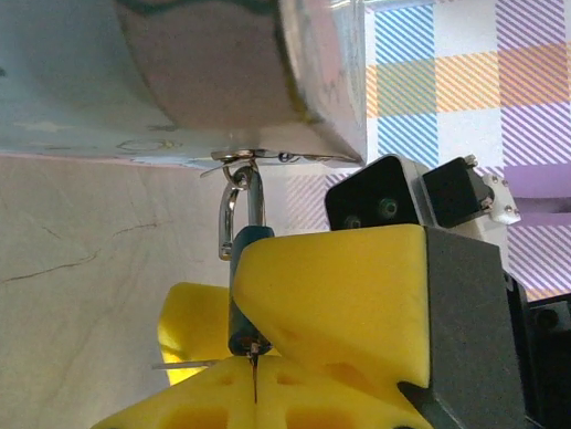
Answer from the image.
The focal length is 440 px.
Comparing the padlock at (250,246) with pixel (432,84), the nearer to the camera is the padlock at (250,246).
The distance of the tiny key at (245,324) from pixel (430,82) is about 68.7cm.
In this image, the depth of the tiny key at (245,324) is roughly 9.1cm.
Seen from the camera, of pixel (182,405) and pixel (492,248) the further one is pixel (492,248).
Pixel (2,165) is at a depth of 9.1cm.
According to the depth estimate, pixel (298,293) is 8.2cm from the camera.
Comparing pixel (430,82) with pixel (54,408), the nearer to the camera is pixel (54,408).
